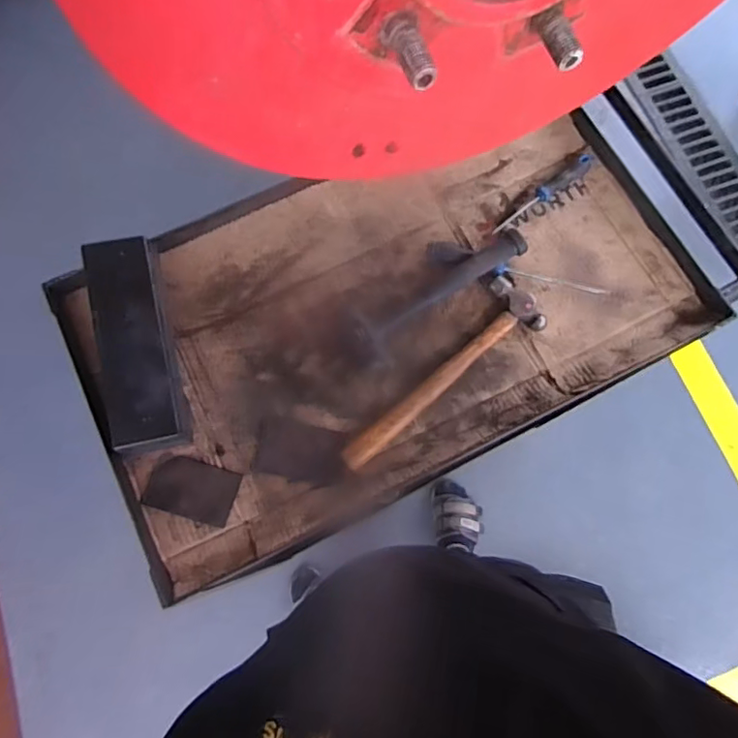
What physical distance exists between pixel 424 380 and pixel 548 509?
2.855 ft

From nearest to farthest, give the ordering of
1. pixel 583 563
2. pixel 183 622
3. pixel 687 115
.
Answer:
pixel 183 622
pixel 583 563
pixel 687 115

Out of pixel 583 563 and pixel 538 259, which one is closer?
pixel 538 259

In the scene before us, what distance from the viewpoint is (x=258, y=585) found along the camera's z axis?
0.694 m

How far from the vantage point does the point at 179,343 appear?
0.774 metres

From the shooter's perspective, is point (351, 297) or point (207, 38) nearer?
point (207, 38)

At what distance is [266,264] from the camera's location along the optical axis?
0.811 meters

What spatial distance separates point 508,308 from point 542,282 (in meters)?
0.070

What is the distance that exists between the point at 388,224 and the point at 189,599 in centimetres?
56.2

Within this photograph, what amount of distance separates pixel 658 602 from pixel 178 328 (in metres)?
1.279

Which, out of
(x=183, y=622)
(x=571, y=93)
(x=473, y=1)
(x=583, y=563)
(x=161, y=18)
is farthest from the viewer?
(x=583, y=563)

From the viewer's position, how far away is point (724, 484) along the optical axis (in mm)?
1462

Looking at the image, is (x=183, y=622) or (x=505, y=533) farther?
(x=505, y=533)

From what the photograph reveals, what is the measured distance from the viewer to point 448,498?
145.0 cm

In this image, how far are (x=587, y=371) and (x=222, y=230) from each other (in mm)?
550

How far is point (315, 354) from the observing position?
2.542ft

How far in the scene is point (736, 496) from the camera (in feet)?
4.813

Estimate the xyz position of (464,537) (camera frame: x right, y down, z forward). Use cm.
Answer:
(24.0, 42.3, 142.1)

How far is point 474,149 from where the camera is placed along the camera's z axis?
0.320 meters

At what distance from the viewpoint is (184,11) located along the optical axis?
187 millimetres

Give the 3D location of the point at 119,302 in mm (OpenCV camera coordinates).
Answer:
(-313, -83, 709)

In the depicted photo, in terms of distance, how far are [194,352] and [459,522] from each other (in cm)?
90.4

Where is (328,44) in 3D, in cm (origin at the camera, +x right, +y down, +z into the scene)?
(-1.5, -12.5, 21.7)
